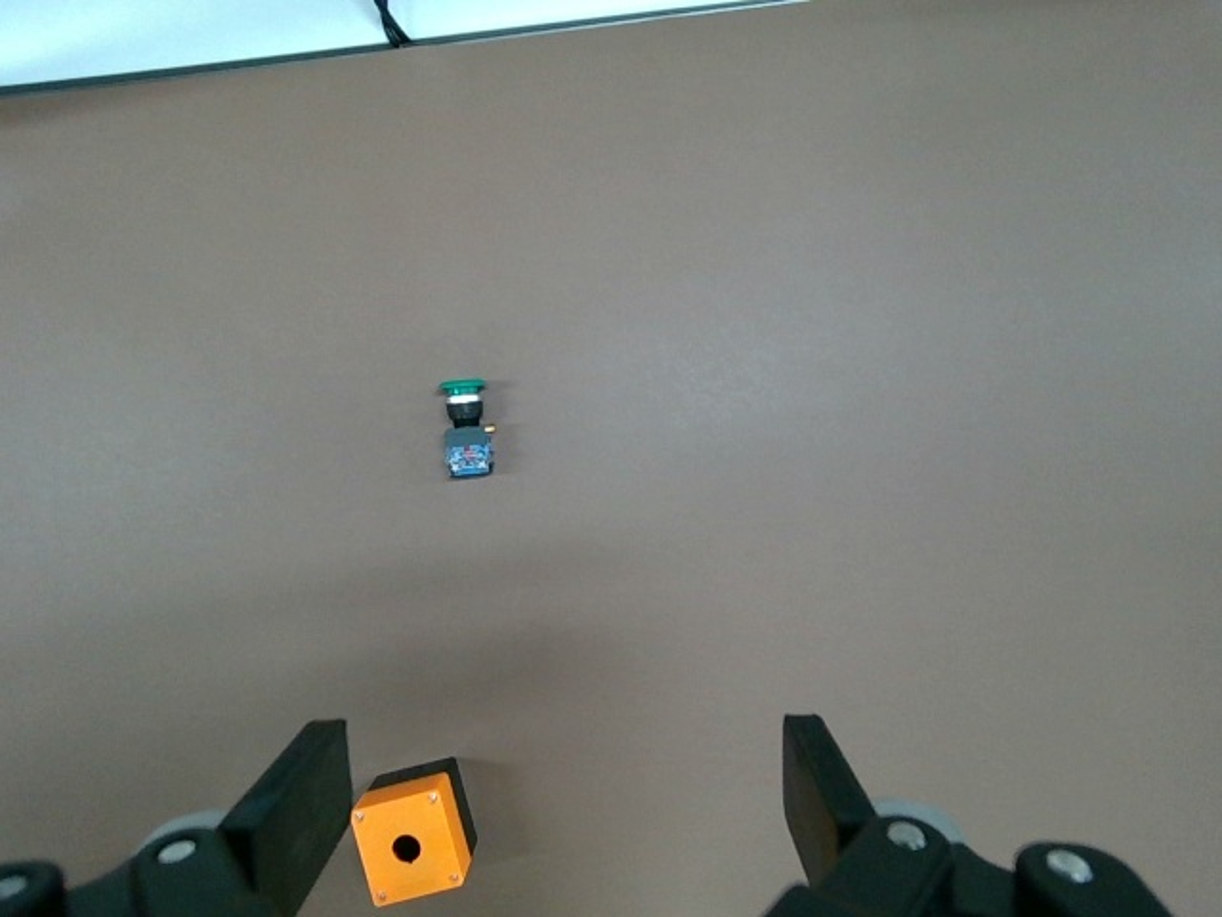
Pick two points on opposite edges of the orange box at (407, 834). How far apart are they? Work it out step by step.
Physical size ~ 8.8 cm
Edge pixels: (357, 847), (470, 818)
Apparent size = sqrt((470 - 357)**2 + (847 - 818)**2) = 117 px
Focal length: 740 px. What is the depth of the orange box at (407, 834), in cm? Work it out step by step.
Distance from the camera = focal length * physical size / apparent size = 740 * 8.8 / 117 = 55.7 cm
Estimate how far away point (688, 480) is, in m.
0.624
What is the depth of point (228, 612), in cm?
62.5
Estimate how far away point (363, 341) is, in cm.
62.0
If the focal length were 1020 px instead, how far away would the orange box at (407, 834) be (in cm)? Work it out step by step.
Distance from the camera = focal length * physical size / apparent size = 1020 * 8.8 / 117 = 76.7 cm
